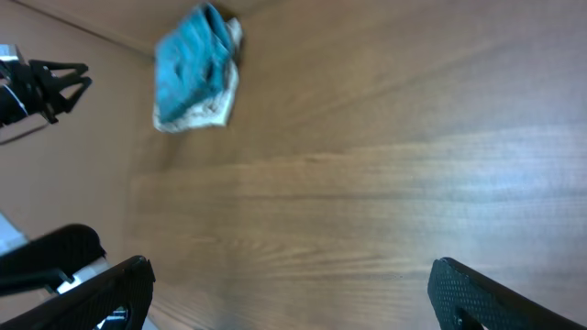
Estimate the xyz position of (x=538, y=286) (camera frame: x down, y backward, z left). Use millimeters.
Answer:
(135, -322, -271)

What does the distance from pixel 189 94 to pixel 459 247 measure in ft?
2.001

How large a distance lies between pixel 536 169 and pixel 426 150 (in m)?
0.124

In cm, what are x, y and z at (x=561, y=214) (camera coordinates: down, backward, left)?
(5.6, -32.0, -29.5)

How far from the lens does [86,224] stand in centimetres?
87.8

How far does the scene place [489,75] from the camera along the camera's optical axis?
38.5 cm

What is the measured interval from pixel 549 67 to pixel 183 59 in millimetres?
695

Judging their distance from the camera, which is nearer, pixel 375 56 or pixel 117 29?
pixel 375 56

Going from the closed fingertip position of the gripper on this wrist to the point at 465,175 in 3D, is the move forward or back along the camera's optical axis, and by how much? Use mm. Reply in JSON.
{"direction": "forward", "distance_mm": 288}

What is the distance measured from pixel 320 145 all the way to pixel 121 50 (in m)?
0.827

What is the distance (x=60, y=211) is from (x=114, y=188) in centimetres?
15.2

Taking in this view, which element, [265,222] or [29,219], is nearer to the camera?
[265,222]

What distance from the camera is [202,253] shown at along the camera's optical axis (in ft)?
2.231

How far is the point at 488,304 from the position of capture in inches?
2.68

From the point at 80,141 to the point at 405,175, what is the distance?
914mm

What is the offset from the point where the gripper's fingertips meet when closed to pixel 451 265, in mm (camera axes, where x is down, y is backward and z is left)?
(-6, 11, -46)

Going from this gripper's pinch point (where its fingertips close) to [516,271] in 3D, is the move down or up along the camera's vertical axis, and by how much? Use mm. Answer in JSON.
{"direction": "down", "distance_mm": 89}

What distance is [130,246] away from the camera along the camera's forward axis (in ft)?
2.928

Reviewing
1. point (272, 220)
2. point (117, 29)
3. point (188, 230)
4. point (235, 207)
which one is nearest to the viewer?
point (272, 220)

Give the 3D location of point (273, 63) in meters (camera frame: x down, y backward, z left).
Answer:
(-0.214, -0.639, 0.036)

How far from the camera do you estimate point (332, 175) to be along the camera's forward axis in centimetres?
50.4

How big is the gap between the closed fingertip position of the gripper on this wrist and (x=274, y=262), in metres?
0.478

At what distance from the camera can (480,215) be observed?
36.6cm

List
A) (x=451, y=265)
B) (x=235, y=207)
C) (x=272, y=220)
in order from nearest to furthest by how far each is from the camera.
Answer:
1. (x=451, y=265)
2. (x=272, y=220)
3. (x=235, y=207)

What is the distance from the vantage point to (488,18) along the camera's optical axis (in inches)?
15.66

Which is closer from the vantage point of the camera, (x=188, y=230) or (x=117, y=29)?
(x=188, y=230)

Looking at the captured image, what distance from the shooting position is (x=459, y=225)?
37.7cm
